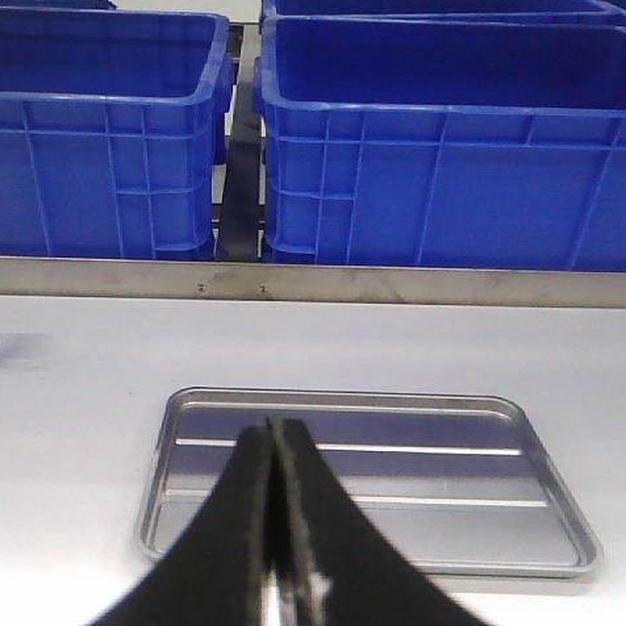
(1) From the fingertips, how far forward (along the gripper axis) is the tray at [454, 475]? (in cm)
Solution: 22.7 cm
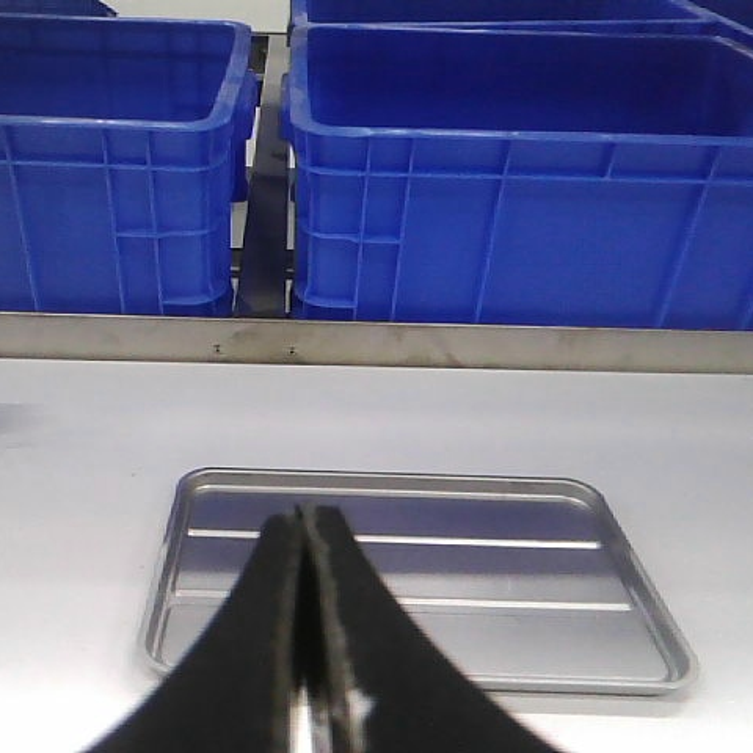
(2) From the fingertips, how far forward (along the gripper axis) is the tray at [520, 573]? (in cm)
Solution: 22.6 cm
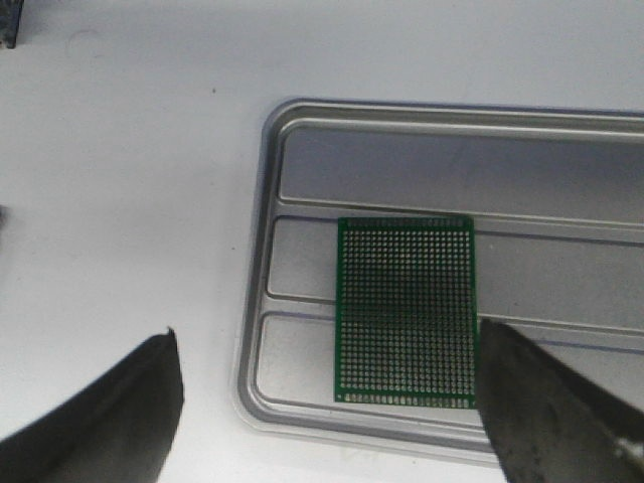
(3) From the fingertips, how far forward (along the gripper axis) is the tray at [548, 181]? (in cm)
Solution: 11.8 cm
